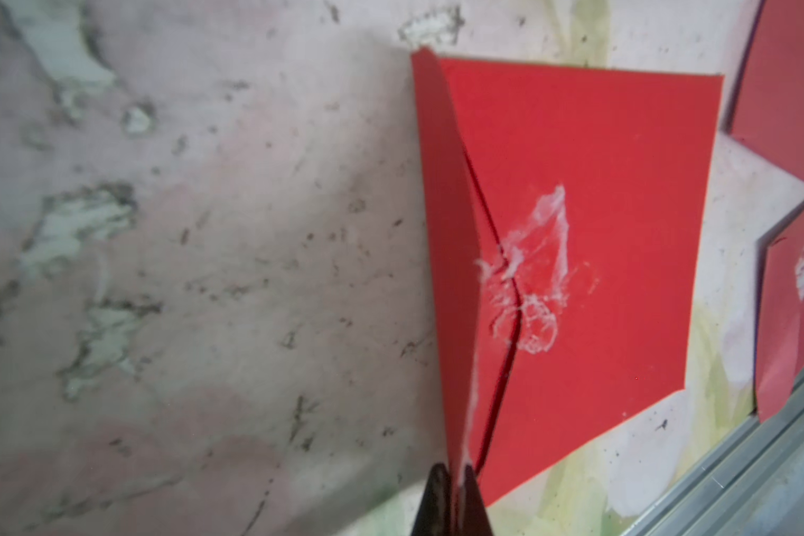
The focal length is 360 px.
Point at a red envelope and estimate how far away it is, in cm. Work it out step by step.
Location: (569, 156)
Endpoints: (528, 478), (567, 68)
Apparent size = sqrt((567 - 528)**2 + (478 - 68)**2) = 412 px
Actual size ~ 11.7 cm
Distance = focal length * actual size / apparent size = 360 * 11.7 / 412 = 10.2 cm
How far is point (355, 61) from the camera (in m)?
0.069
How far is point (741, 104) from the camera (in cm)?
12.3
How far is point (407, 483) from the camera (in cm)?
10.2
